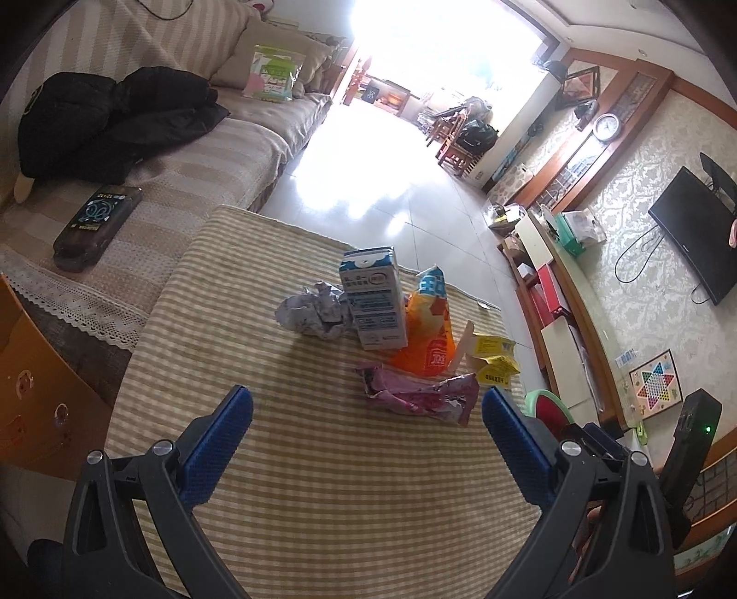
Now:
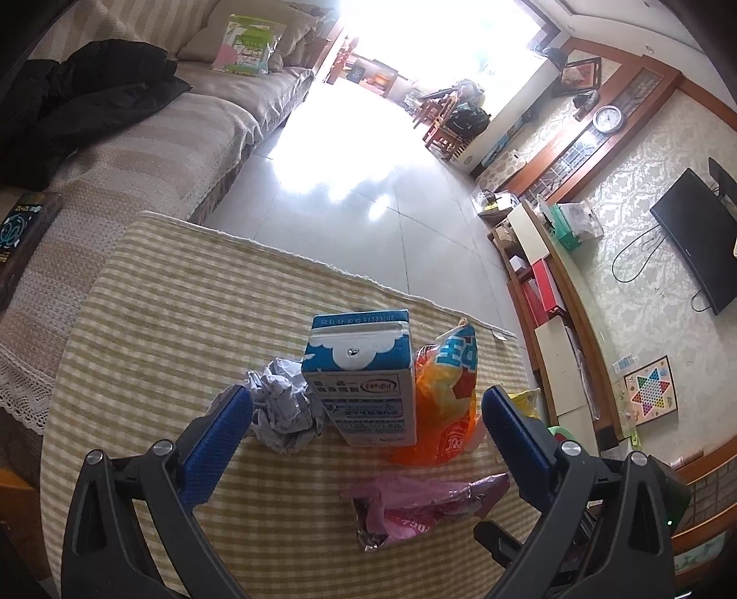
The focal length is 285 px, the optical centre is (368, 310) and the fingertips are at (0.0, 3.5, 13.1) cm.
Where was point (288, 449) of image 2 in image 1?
[325, 333]
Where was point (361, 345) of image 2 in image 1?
[369, 258]
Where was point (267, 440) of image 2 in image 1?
[314, 322]
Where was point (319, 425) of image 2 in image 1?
[345, 320]
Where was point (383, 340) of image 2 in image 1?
[380, 255]
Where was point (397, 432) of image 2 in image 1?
[393, 328]
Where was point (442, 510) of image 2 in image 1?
[429, 404]
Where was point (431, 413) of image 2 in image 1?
[417, 326]
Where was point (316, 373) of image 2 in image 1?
[346, 271]
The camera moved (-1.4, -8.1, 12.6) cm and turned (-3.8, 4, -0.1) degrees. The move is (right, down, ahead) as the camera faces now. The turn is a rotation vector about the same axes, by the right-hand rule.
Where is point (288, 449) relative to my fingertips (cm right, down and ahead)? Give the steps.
In image 1: (325, 333)
Lens distortion: too large to triangulate
Depth: about 15.3 cm
Right of the camera: about -4.9 cm
Down from the camera: about 8.4 cm
Offset = (right, down, depth) - fingertips = (-4.9, 8.4, 15.3) - (0.0, 3.5, 13.1) = (-4.9, 4.9, 2.2) cm
If I closed now, would that point be between the fingertips? no
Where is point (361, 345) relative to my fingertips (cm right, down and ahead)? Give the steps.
In image 1: (369, 258)
Lens distortion: small
With the camera's turn undone = (369, 258) rotated by (3.8, -4, 0.1) degrees = (349, 238)
Parallax in y = 238 - 345 = -107 px
Pixels from centre = 238 - 310 = -72 px
Depth = (focal length * move down - pixels from centre * move ahead) / parallax = (285 * (-8.1) - (-72) * 12.6) / (-107) = (-2308.5 - (-907.2)) / (-107) = -1401.3 / (-107) = 13.1 cm
Right of the camera = (x - centre x) * depth / focal length = (361 - 368) * 13.1 / 285 = -0.3 cm
Down from the camera = (y - centre y) * depth / focal length = (345 - 310) * 13.1 / 285 = 1.6 cm
Offset = (right, down, depth) - fingertips = (-0.3, 1.6, 13.1) - (0.0, 3.5, 13.1) = (-0.3, -1.9, 0.0) cm
If I closed now, would that point be between the fingertips? maybe
